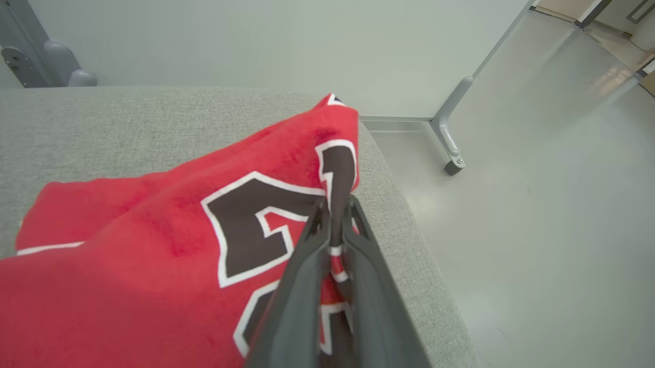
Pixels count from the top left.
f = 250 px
What is the depth value of the grey metal leg at (450,143), in metres? Number only.
0.814
Can you tell how far point (560,284) is from the camera, in metres? Number only.
0.657
What's the distance from my viewpoint to point (441,111), in metres? Number only.
0.783
Farther one, point (249,94) or point (165,122)?
point (249,94)
Measure the straight-line distance from the grey metal leg at (450,143) to point (441,111). [metres] Number only.
0.110
I'd like to know the distance between point (560,284) and point (517,291). [metres] Number only.
0.137
